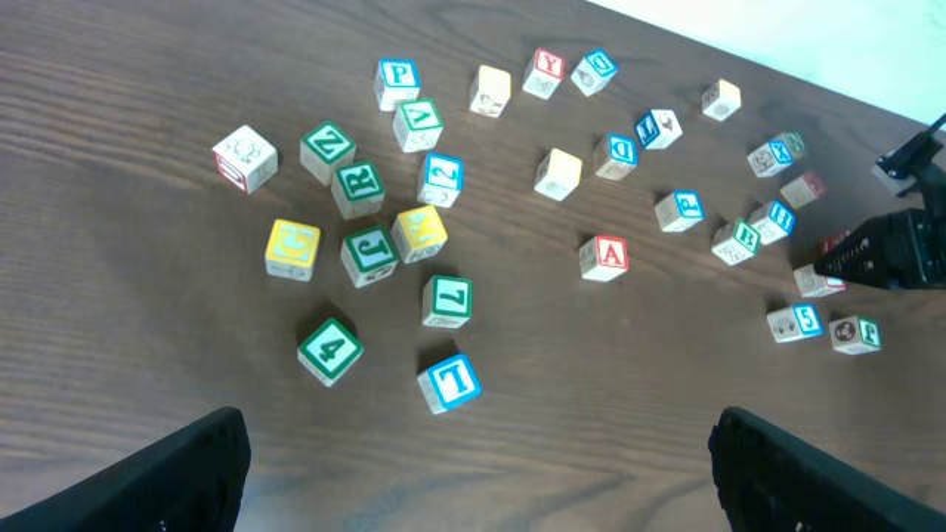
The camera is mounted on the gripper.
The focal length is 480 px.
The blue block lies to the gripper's left.
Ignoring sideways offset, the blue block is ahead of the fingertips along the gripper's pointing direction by nineteen centimetres.
